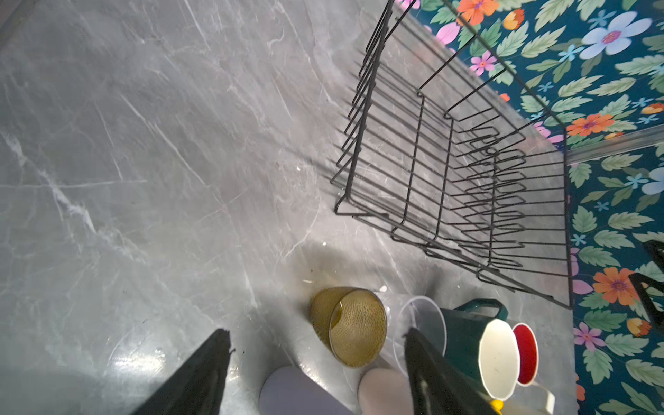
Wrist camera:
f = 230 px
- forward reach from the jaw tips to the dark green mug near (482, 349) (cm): 11.1
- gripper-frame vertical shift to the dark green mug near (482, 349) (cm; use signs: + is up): -17.1
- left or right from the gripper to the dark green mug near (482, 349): right
